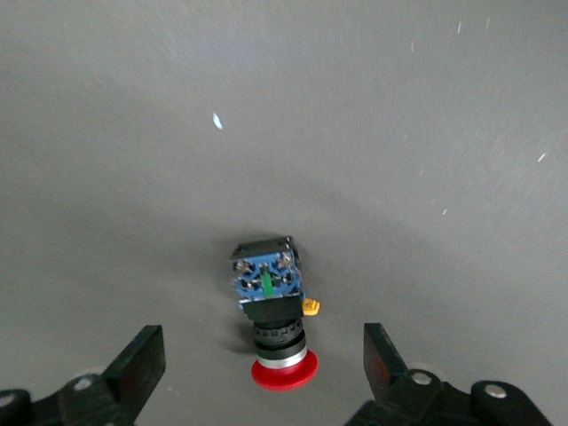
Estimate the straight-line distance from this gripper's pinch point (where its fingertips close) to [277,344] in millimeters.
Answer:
20

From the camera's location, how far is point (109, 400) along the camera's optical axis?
0.092 metres

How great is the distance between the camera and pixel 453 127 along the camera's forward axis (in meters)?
0.185

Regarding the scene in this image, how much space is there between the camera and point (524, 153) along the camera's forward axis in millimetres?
188

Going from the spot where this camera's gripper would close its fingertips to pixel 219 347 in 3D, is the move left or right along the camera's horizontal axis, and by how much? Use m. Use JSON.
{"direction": "left", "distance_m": 0.032}

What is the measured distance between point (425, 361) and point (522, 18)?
0.200 meters

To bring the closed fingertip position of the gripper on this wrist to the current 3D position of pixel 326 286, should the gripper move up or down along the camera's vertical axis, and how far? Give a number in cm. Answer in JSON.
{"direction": "up", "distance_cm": 2.1}

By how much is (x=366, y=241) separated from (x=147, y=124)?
5.47 inches

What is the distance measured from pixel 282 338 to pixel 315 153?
10.1 cm

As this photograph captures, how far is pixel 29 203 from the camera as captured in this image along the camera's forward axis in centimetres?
19.8

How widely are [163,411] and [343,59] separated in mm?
246

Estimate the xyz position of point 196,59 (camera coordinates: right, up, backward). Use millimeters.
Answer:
(-47, 82, -179)

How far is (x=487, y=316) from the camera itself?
210 millimetres

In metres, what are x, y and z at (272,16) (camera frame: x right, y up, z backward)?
(-0.008, 0.102, -0.174)

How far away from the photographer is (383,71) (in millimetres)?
180

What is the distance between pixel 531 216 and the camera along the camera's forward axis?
0.196 meters

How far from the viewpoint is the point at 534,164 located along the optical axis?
189 mm

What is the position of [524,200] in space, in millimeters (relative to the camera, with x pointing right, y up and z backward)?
(135, 9, -194)

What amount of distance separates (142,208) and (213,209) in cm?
4.1

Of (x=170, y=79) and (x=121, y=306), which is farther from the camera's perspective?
(x=121, y=306)

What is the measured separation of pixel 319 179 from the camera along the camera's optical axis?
193mm

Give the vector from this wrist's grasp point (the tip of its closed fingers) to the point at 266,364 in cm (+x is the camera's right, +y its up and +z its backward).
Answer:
(0.0, -1.7, -2.0)

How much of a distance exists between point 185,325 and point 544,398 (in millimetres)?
236

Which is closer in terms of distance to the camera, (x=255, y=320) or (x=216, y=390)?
(x=255, y=320)
